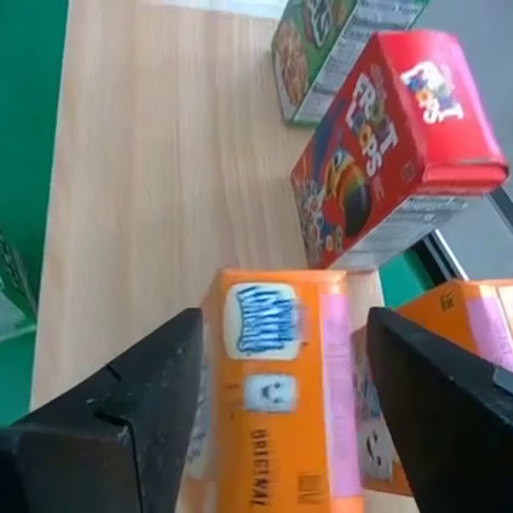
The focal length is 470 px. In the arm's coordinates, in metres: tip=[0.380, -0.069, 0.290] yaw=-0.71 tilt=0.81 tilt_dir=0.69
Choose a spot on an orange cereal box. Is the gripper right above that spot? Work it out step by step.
Orange cereal box: pixel (275, 385)
Going straight down, the gripper lands at: (276, 352)
Error right in the image ≈ 0.000 m
Error up in the image ≈ -0.009 m
Image right, in the arm's axes = (cos(yaw), sin(yaw)) = (cos(-0.71), sin(-0.71)) = (0.758, -0.652)
Image up, in the arm's axes = (-sin(yaw), cos(yaw)) = (0.652, 0.758)
Move = error right * image right + error up * image up = 0.000 * (0.758, -0.652) + (-0.009) * (0.652, 0.758) = (-0.006, -0.007) m
Goal = tip + move = (0.380, -0.069) + (-0.006, -0.007) = (0.374, -0.076) m
Distance to move = sqrt((-0.006)^2 + (-0.007)^2) = 0.009 m
Lined up (within 0.02 m)? 0.009 < 0.02, so yes
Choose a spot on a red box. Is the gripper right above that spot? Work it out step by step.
Red box: pixel (398, 136)
Going straight down, the gripper lands at: (276, 352)
Error right in the image ≈ 0.054 m
Error up in the image ≈ 0.092 m
Image right, in the arm's axes = (cos(yaw), sin(yaw)) = (cos(-0.71), sin(-0.71)) = (0.758, -0.652)
Image up, in the arm's axes = (-sin(yaw), cos(yaw)) = (0.652, 0.758)
Move = error right * image right + error up * image up = 0.054 * (0.758, -0.652) + 0.092 * (0.652, 0.758) = (0.101, 0.035) m
Goal = tip + move = (0.380, -0.069) + (0.101, 0.035) = (0.481, -0.034) m
Distance to move = sqrt(0.101^2 + 0.035^2) = 0.107 m
Lined up (within 0.02 m)? 0.107 >= 0.02, so no
